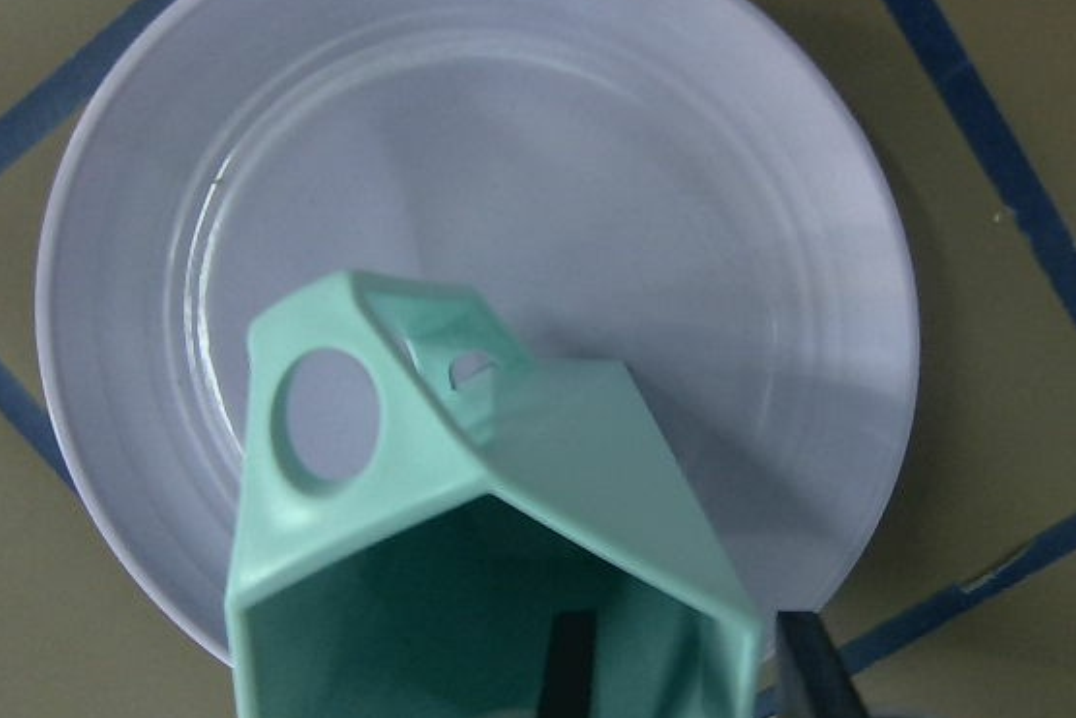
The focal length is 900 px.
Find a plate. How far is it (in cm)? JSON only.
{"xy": [502, 99], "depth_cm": 21.0}
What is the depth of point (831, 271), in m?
0.209
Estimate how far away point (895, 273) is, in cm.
19.8
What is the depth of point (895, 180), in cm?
21.7
